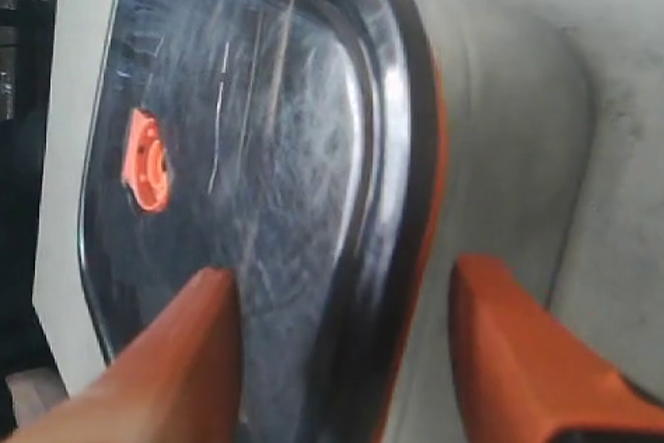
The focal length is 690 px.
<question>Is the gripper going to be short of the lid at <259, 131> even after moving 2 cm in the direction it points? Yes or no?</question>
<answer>yes</answer>
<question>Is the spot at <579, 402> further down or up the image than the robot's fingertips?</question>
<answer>down</answer>
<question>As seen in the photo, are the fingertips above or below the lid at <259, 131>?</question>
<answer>below</answer>
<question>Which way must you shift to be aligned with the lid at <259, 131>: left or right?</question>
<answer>left</answer>
